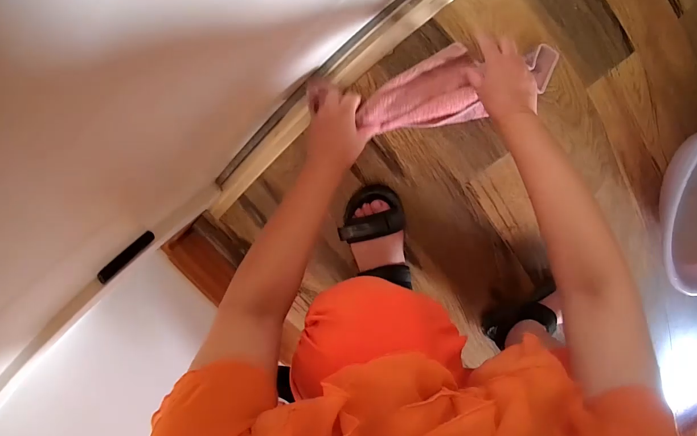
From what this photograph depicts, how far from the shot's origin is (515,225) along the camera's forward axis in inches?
20.73

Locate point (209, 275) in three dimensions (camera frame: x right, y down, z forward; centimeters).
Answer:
(-27.3, 11.1, 64.2)

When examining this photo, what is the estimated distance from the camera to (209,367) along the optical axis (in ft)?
0.744

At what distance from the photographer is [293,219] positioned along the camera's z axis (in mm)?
389

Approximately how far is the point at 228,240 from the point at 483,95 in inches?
20.69

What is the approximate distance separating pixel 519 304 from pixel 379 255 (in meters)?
0.295

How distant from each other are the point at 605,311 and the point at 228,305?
1.108 ft

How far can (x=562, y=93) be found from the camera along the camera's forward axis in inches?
16.58

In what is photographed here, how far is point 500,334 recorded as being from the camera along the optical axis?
62.4cm

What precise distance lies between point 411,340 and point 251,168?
448 mm

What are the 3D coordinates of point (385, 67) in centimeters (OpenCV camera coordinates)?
(5.3, -21.6, 46.6)

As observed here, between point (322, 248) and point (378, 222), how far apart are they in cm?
13.7

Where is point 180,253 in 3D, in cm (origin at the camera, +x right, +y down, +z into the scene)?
(-32.3, 6.7, 61.6)

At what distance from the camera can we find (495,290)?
1.932ft

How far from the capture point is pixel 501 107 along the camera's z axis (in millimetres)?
338

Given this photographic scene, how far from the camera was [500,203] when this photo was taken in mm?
518

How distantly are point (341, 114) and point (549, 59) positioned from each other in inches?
12.25

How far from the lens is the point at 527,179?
1.044ft
